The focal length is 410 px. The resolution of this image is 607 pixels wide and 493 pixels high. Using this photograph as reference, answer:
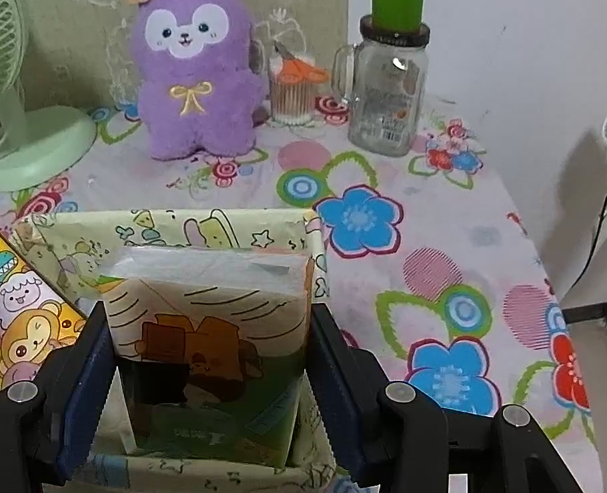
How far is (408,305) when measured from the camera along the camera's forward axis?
31.4 centimetres

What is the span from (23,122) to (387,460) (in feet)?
1.69

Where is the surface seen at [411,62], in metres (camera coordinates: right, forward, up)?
(0.111, 0.359, 0.171)

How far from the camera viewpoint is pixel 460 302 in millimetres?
317

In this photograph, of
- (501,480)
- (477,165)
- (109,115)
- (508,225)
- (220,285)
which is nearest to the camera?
(501,480)

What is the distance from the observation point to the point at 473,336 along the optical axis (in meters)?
0.30

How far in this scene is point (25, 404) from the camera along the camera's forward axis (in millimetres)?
63

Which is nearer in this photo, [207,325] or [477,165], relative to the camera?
[207,325]

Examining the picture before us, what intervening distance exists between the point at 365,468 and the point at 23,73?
0.63 m

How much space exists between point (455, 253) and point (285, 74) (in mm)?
245

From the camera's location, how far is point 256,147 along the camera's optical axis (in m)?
0.45

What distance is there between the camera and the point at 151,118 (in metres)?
0.40

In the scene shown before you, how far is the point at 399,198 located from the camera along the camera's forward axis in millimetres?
395

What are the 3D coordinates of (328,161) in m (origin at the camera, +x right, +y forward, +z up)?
(0.028, 0.430, 0.088)

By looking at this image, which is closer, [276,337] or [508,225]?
[276,337]

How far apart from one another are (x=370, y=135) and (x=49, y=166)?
0.36m

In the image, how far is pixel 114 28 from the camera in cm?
43.0

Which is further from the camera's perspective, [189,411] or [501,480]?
[189,411]

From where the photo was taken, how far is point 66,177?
405 mm

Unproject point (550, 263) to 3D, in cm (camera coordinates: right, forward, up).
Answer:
(59.5, 85.0, -5.2)

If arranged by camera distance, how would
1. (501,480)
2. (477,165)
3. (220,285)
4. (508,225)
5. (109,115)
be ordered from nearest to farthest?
(501,480)
(220,285)
(508,225)
(477,165)
(109,115)
